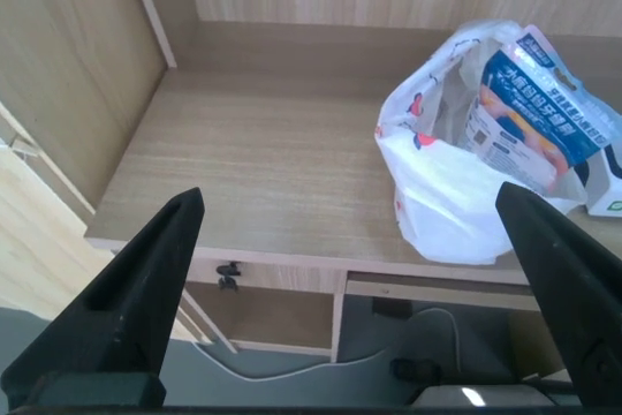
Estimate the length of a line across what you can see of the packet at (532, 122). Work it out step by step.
Physical size ≈ 13.7 cm
Edges: (483, 72), (574, 165)
Apparent size = √((574 − 483)² + (165 − 72)²) = 130 px
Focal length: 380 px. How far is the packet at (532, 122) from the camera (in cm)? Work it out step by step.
Depth = focal length × physical size / apparent size = 380 × 13.7 / 130 = 40.0 cm
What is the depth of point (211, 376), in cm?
104.1
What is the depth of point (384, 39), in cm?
67.3
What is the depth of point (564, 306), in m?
0.094
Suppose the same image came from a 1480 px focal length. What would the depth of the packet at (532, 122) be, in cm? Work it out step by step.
Depth = focal length × physical size / apparent size = 1480 × 13.7 / 130 = 156.0 cm
